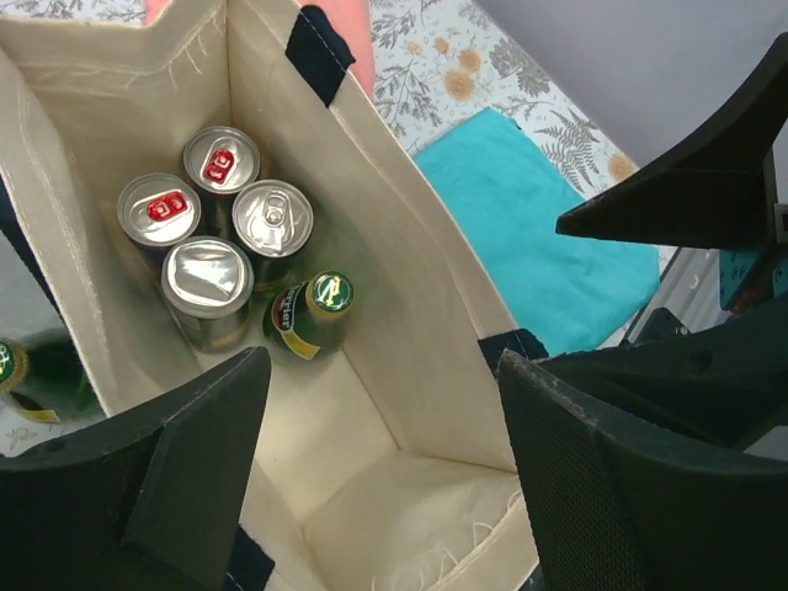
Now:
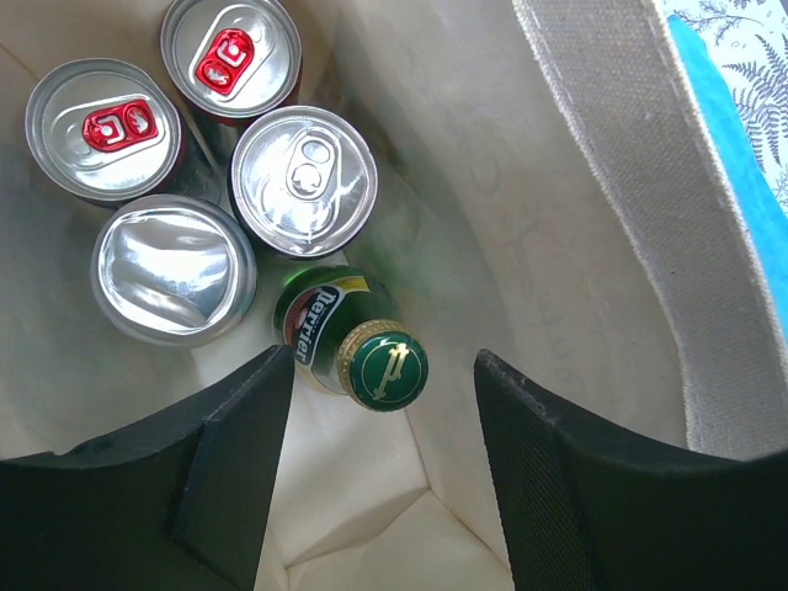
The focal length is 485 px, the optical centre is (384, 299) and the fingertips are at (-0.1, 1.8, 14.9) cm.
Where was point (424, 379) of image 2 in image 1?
[353, 297]
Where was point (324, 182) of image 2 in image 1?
[283, 217]
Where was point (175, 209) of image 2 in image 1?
[205, 241]
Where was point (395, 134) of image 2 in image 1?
[314, 193]
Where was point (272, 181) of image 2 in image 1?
[255, 220]
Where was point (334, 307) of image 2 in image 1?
[299, 288]
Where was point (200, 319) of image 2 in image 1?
[226, 296]
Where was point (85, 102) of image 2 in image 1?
[147, 197]
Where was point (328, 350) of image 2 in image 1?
[301, 309]
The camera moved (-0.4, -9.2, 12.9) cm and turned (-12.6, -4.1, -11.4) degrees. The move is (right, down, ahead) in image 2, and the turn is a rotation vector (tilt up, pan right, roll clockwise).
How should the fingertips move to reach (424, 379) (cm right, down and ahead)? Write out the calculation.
Match in image 1: (353, 297)
Lens distortion: small
Corrected for the turn = (353, 297) rotated by (12.6, 4.1, 11.4) degrees = (399, 186)
Parallax in y = 186 - 379 = -193 px
Pixels from centre = 186 - 299 = -113 px
Depth = (focal length * move down - pixels from centre * move ahead) / parallax = (485 * (-9.2) - (-113) * 12.9) / (-193) = (-4462 - (-1457.7)) / (-193) = -3004.3 / (-193) = 15.6 cm
Right of the camera = (x - centre x) * depth / focal length = (424 - 384) * 15.6 / 485 = 1.3 cm
Down from the camera = (y - centre y) * depth / focal length = (379 - 299) * 15.6 / 485 = 2.6 cm
From the fingertips = (right, down, depth) - fingertips = (1.3, 2.6, 15.6) - (-0.1, 1.8, 14.9) = (1.4, 0.8, 0.7) cm
Between the fingers? yes
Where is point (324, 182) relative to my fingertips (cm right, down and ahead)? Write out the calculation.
Match in image 1: (283, 217)
Lens distortion: small
Corrected for the turn = (283, 217) rotated by (12.6, 4.1, 11.4) degrees = (343, 87)
Parallax in y = 87 - 182 = -95 px
Pixels from centre = 87 - 299 = -212 px
Depth = (focal length * move down - pixels from centre * move ahead) / parallax = (485 * (-9.2) - (-212) * 12.9) / (-95) = (-4462 - (-2734.8)) / (-95) = -1727.2 / (-95) = 18.2 cm
Right of the camera = (x - centre x) * depth / focal length = (324 - 384) * 18.2 / 485 = -2.3 cm
Down from the camera = (y - centre y) * depth / focal length = (182 - 299) * 18.2 / 485 = -4.4 cm
From the fingertips = (right, down, depth) - fingertips = (-2.3, -4.4, 18.2) - (-0.1, 1.8, 14.9) = (-2.2, -6.2, 3.3) cm
Between the fingers? no
